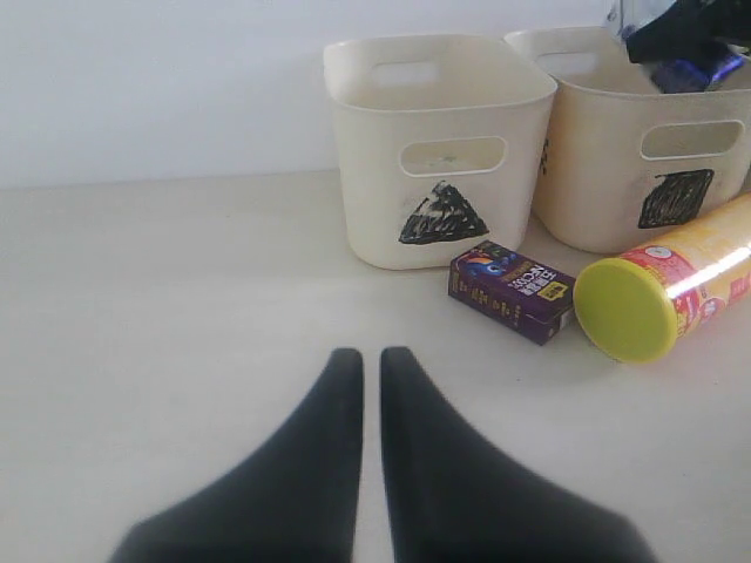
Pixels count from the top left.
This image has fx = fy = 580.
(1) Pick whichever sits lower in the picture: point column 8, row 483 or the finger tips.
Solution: Point column 8, row 483 is lower in the picture.
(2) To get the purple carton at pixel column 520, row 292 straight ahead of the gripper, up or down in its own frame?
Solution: To aim directly at the purple carton at pixel column 520, row 292, the end effector must shift, in its own frame, down.
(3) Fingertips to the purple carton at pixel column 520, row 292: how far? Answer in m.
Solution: Measured at the fingertips, my distance to the purple carton at pixel column 520, row 292 is 0.30 m.
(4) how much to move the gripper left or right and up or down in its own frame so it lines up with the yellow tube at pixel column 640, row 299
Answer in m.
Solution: The sideways and vertical offset from the gripper's axis to the yellow tube at pixel column 640, row 299 is 0.16 m to the right and 0.07 m down.
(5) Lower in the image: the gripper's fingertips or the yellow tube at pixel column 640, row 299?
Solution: The gripper's fingertips are lower in the image.
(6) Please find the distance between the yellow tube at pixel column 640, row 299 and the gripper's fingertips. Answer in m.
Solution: Measured at the fingertips, my distance to the yellow tube at pixel column 640, row 299 is 0.27 m.
